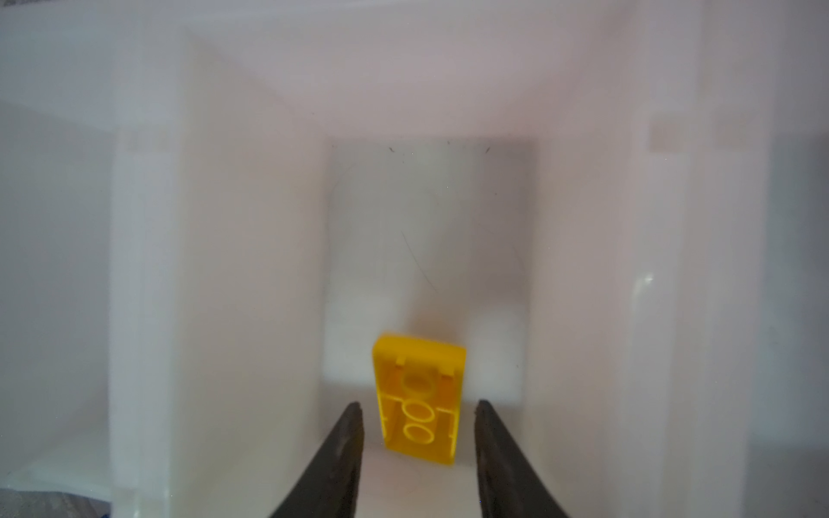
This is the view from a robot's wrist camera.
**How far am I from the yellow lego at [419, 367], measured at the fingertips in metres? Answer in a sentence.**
The Euclidean distance from the gripper fingertips to the yellow lego is 0.024 metres.

